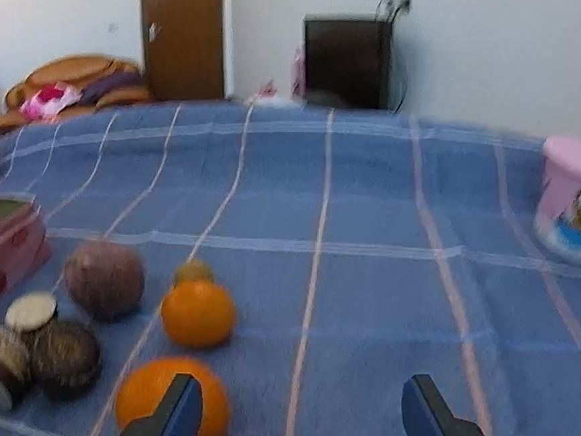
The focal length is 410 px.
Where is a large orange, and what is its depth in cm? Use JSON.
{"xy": [196, 310], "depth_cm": 20.1}
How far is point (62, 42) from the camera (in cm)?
310.5
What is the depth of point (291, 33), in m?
2.470
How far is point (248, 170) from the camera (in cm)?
40.0
